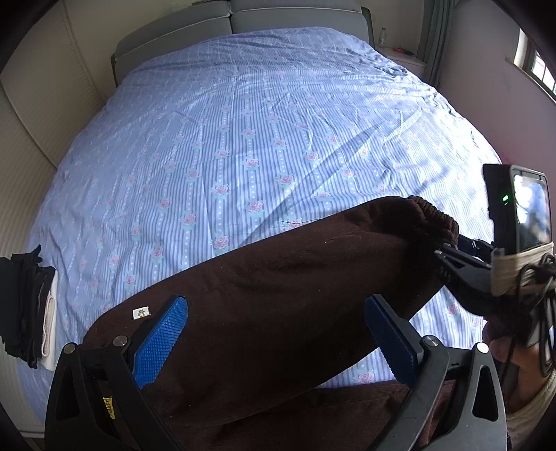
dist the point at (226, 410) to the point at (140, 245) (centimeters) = 27.0
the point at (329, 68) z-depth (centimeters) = 57.4
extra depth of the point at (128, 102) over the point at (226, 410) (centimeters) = 48.1
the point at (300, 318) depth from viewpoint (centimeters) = 21.3
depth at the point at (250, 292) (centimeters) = 23.3
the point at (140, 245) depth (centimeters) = 29.5
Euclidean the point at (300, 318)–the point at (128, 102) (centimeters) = 106.8
